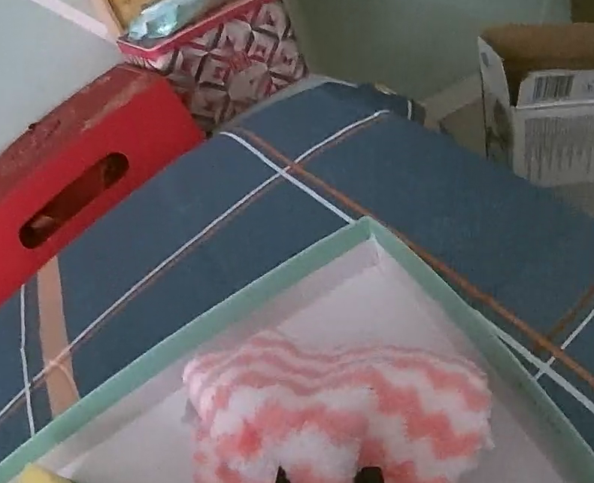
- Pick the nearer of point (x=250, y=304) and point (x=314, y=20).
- Point (x=250, y=304) sits closer.
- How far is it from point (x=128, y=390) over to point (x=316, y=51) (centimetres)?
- That's roughly 81.0 centimeters.
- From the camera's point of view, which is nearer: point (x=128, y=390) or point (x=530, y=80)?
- Pretty sure it's point (x=128, y=390).
